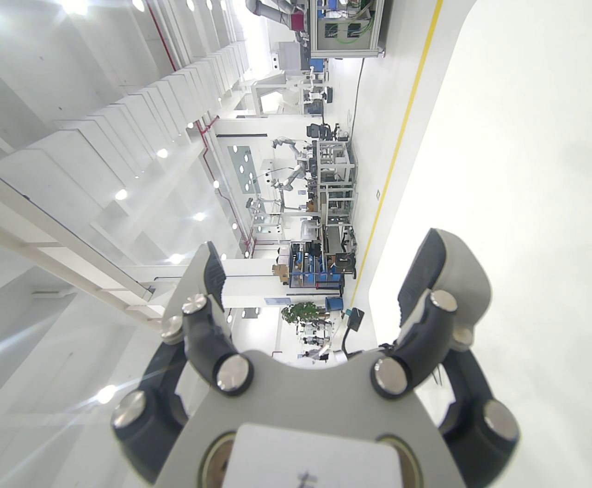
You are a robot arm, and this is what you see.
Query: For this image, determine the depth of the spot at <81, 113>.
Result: 3.18 metres, roughly.
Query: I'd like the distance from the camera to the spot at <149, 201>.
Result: About 4.01 metres from the camera.
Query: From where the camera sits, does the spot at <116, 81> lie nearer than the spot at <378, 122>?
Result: nope
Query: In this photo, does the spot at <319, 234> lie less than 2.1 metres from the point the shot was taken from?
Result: nope
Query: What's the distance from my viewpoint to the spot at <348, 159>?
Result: I'd estimate 4.47 metres.
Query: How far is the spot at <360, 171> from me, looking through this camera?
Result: Somewhere near 3.96 metres.
